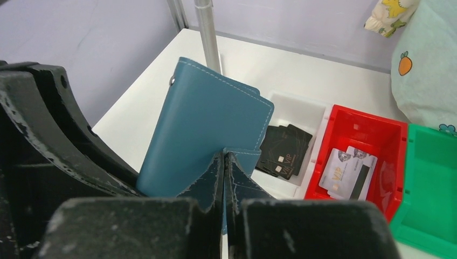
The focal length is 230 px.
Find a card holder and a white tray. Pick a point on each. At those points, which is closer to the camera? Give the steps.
Card holder: at (216, 113), depth: about 14.1 cm
White tray: at (302, 111), depth: about 46.0 cm
Compare the depths: 14.1 < 46.0
Answer: card holder
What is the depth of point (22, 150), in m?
0.099
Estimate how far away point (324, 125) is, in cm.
40.2
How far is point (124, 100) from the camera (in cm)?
59.8
